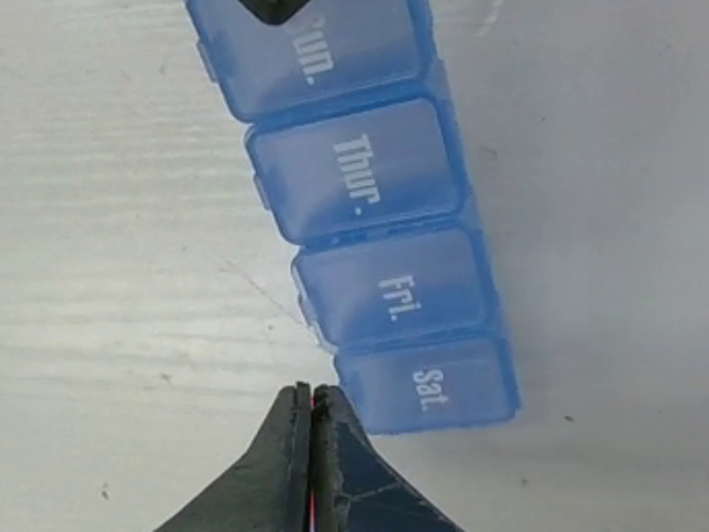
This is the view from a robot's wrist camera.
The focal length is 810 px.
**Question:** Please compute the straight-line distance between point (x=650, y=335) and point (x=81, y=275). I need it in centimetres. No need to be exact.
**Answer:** About 15 centimetres.

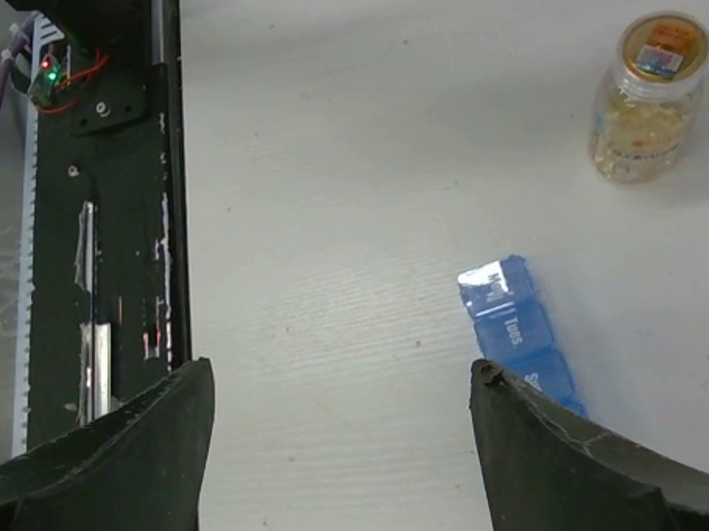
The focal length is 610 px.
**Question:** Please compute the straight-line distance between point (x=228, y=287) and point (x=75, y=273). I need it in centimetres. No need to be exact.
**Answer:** About 12 centimetres.

